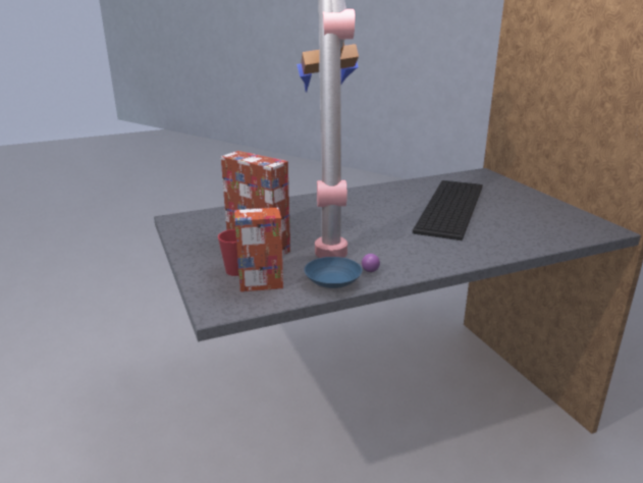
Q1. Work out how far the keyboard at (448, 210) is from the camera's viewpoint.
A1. 160 cm

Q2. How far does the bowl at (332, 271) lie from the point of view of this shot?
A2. 129 cm

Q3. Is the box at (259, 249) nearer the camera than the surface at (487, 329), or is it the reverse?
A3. The box at (259, 249)

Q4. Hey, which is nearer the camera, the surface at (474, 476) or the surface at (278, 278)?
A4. The surface at (278, 278)

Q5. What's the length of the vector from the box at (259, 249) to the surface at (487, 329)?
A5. 129 cm

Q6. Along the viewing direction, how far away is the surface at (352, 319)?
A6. 234 cm

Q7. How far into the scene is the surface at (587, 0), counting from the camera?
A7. 152 cm

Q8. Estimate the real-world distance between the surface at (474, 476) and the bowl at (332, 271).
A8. 79 cm

